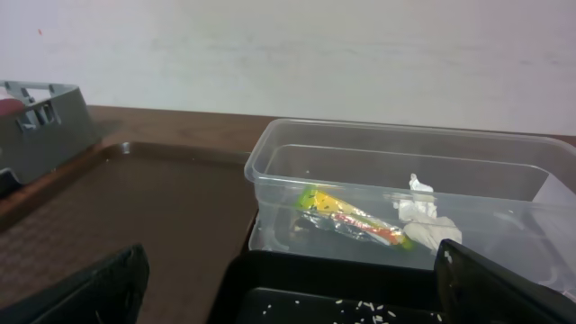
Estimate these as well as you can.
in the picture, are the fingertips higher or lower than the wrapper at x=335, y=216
In the picture, the fingertips appear lower than the wrapper at x=335, y=216.

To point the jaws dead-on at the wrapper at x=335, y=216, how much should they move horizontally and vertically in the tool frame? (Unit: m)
Move 0.05 m to the right and 0.10 m down.

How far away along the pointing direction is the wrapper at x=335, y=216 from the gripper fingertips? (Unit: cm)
Estimated 16 cm.

